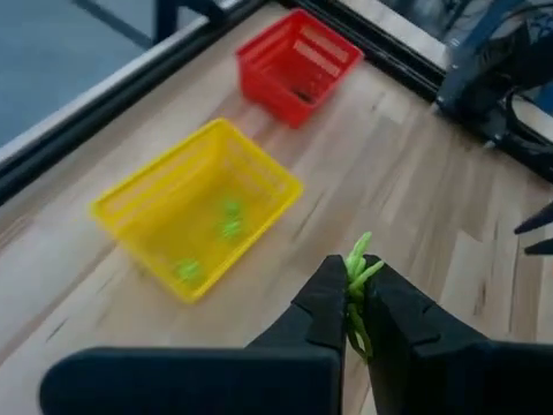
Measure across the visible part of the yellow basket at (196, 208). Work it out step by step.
True span ≈ 15.0 cm
Edges: (137, 260), (252, 142)
Span in pixels = √((252 − 137)² + (260 − 142)²) = 165 px
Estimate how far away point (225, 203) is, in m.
0.39
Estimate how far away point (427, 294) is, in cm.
42.4
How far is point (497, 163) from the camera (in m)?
0.58
